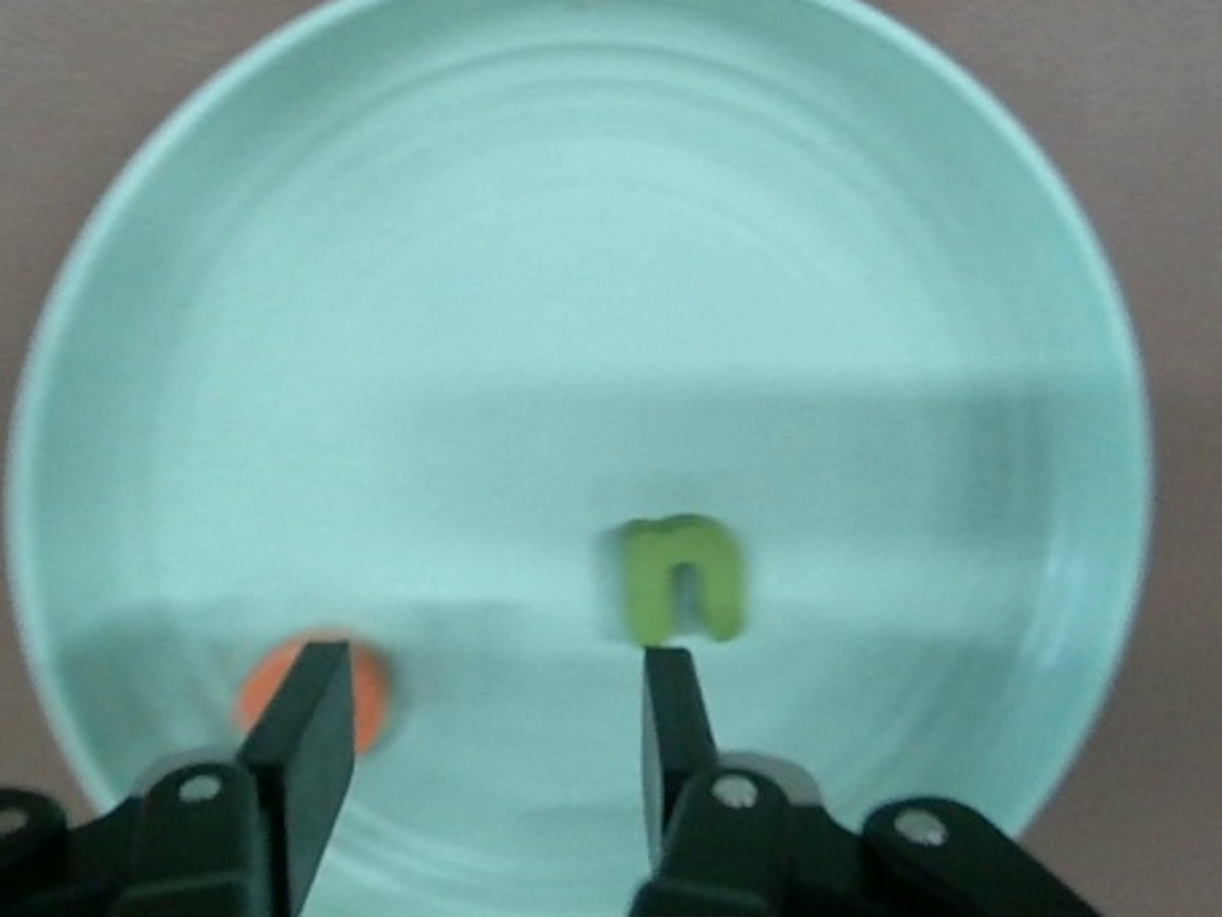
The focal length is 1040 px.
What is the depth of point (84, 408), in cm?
17.5
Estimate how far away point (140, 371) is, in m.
0.181
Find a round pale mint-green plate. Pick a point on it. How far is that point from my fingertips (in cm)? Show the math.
Where the fingertips would meet: pixel (501, 706), depth: about 16.4 cm
Round pale mint-green plate: pixel (558, 242), depth: about 19.3 cm
Ahead = object depth - fingertip depth = 19.3 - 16.4 = 2.9 cm
Right of the fingertips: about 0.9 cm
Down from the fingertips: about -7.6 cm
Distance = sqrt(ahead^2 + right^2 + down^2) = sqrt(2.9^2 + 0.9^2 + (-7.6)^2) = 8.2 cm
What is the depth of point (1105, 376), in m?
0.185
